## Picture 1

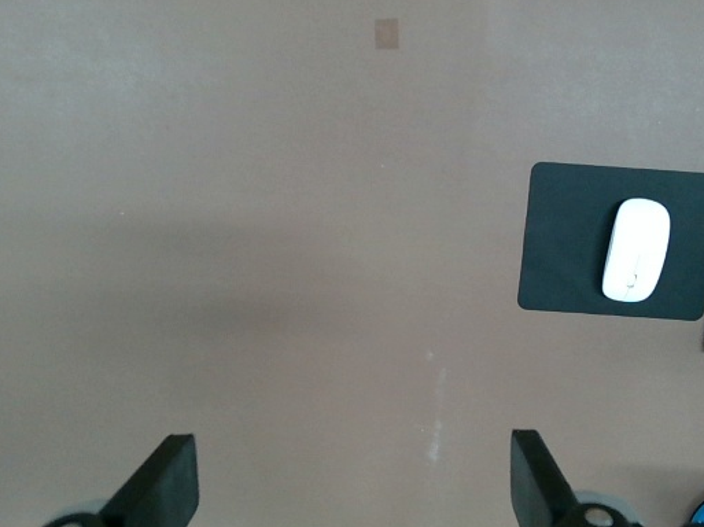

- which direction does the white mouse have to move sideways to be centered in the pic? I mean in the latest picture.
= left
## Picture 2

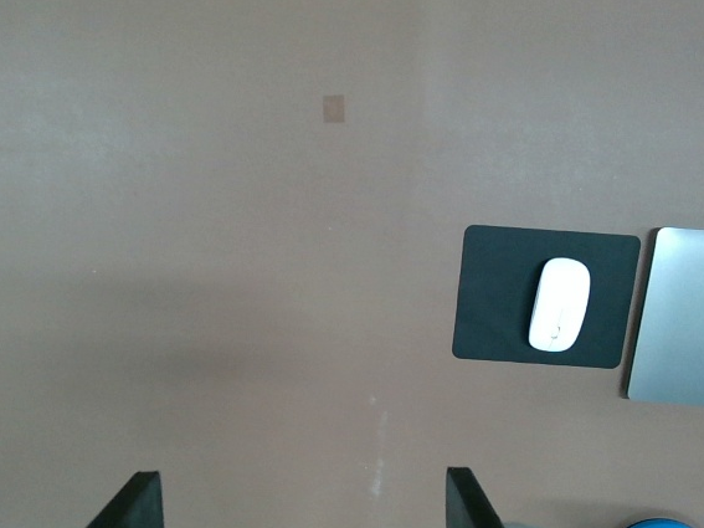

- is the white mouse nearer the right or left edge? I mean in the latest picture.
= right
